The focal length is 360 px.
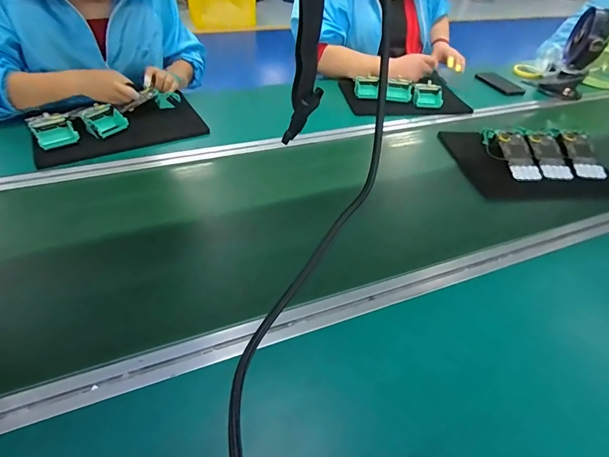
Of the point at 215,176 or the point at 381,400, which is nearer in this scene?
the point at 381,400

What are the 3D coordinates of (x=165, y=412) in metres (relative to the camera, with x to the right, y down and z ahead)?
(-0.160, 0.212, 0.407)

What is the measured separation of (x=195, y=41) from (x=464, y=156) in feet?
2.818

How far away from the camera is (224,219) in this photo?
76.4 cm

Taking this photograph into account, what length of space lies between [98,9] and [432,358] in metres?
1.012

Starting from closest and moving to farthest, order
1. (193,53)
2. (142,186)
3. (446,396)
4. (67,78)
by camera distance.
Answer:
(446,396)
(142,186)
(67,78)
(193,53)

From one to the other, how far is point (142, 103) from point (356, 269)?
2.148ft

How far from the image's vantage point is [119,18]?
861mm

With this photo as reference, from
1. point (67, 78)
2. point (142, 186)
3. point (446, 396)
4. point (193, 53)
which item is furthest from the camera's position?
point (193, 53)

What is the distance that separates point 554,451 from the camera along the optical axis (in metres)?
0.385

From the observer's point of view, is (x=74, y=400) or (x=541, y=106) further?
(x=541, y=106)

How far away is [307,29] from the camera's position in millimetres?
224

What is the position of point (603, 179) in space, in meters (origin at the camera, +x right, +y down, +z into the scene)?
(0.677, -0.111, 0.820)

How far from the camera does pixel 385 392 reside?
46.8 centimetres

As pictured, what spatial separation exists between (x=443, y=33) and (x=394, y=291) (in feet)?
3.956

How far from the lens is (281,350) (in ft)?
1.531

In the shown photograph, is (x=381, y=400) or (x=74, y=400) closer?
(x=74, y=400)

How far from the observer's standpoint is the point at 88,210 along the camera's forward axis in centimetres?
66.2

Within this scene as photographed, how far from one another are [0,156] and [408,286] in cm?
81.2

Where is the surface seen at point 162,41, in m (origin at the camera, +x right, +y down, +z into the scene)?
(-0.390, -0.512, 0.983)

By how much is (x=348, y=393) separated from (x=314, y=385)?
4.6 centimetres

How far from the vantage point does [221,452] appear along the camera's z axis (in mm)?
431

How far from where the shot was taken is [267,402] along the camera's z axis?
457 mm
